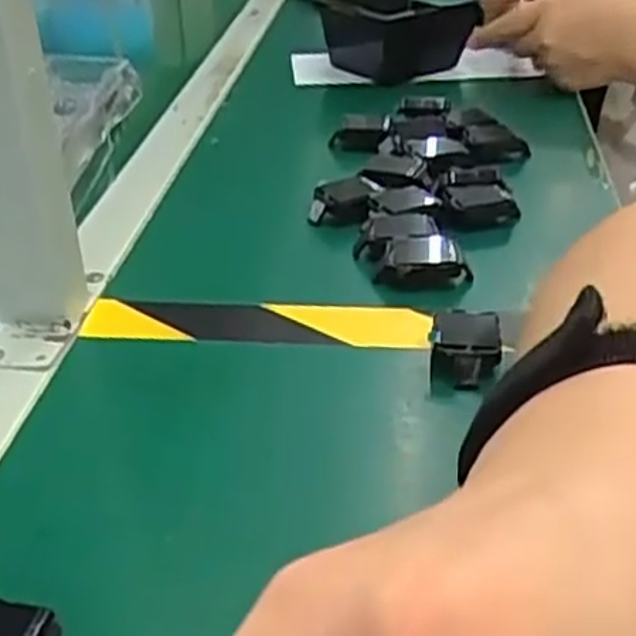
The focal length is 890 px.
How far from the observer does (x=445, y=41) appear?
0.84 meters

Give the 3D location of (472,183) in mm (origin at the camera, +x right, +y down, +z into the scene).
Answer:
(97, -82, 582)

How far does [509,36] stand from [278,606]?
0.76 meters

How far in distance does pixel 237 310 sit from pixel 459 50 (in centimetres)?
46.5

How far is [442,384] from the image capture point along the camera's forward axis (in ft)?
1.38

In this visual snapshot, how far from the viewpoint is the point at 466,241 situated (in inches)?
21.71

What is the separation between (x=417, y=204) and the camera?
562 mm

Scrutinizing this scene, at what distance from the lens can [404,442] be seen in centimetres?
38.6

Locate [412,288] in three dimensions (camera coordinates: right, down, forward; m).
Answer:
(0.052, -0.014, 0.498)

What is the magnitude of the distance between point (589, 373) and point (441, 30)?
2.232 ft

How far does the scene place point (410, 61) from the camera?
0.84 m

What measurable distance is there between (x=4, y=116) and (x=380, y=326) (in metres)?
0.20

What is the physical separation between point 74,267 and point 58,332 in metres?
0.04

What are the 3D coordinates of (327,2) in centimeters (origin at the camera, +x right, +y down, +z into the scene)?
(0.8, -26.8, 82.4)

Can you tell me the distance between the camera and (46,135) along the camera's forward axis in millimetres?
435

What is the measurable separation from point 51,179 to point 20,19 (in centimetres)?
7.3

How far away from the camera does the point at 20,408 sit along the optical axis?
417 millimetres

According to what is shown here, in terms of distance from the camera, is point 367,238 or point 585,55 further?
point 585,55

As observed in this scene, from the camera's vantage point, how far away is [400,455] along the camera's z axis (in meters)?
0.38
